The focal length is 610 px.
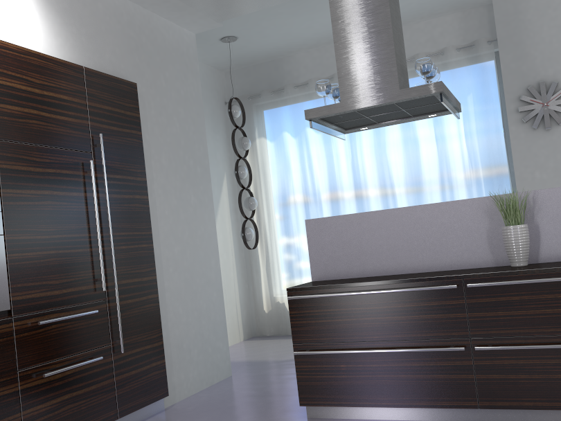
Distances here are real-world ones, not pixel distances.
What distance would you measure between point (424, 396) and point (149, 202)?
2474 mm

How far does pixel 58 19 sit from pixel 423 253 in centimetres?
290

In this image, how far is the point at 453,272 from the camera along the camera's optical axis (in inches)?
150

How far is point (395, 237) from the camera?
165 inches

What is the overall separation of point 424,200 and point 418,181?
0.22m

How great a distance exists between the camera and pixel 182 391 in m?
4.84

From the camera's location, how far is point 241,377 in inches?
216

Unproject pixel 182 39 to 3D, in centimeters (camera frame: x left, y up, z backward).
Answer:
(89, 154, -555)

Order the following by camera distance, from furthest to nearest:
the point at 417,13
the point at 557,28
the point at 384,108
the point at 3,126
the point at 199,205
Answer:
the point at 417,13
the point at 557,28
the point at 199,205
the point at 384,108
the point at 3,126

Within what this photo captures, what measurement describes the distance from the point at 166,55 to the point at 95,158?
1.51 meters

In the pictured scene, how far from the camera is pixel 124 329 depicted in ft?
13.7

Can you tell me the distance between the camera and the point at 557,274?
11.0 ft

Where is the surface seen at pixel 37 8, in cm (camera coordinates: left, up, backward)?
(157, 130, -391)

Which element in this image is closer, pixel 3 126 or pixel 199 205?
pixel 3 126

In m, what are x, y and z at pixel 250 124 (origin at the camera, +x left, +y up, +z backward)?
(0.39, 1.11, -7.91)

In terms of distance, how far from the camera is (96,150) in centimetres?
417

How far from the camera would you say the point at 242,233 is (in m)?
6.63

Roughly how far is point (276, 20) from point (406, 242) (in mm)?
3365

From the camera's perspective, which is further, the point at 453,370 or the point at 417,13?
the point at 417,13

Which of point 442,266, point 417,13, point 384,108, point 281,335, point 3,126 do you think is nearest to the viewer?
point 3,126

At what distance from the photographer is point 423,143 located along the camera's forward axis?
7.07 meters

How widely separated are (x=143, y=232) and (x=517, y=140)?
4152mm

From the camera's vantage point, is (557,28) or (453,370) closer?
(453,370)
